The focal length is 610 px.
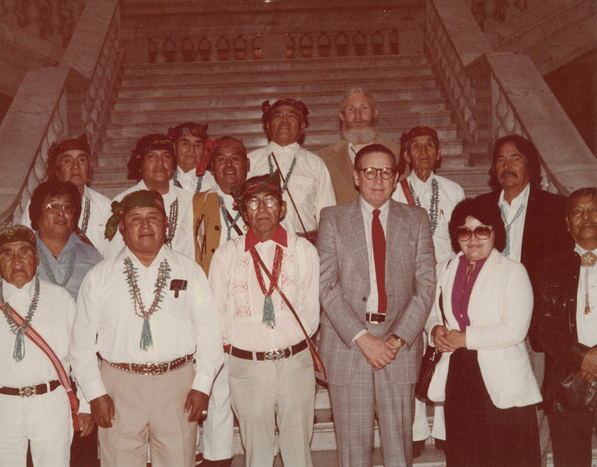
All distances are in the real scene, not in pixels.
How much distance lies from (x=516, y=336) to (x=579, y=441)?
0.81 m

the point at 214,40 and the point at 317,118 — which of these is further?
the point at 214,40

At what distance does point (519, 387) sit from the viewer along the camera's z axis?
125 inches

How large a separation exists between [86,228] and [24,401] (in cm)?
144

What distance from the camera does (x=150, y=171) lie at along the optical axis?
454 cm

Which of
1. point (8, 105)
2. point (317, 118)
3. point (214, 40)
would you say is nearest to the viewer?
point (317, 118)

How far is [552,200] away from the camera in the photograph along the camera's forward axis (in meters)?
3.90

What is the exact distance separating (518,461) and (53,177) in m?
3.68

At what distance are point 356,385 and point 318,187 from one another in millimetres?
1673

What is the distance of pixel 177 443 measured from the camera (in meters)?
3.22

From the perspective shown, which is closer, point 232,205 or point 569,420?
point 569,420

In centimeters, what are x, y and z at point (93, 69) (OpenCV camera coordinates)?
(-263, -210, 777)

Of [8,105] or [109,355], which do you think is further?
[8,105]

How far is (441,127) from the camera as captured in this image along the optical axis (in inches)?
300

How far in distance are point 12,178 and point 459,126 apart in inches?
204

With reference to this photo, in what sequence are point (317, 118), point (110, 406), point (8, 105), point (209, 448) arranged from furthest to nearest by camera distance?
point (8, 105) → point (317, 118) → point (209, 448) → point (110, 406)

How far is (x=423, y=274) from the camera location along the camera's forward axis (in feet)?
11.4

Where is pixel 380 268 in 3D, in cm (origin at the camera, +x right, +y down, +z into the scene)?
(47, 20, 347)

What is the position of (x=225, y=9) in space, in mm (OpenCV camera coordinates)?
(-1584, -4899, 13227)

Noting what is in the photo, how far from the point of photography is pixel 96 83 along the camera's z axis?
7934 mm

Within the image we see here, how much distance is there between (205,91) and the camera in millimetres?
8984

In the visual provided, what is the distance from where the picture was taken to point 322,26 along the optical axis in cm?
1161

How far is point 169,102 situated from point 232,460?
225 inches
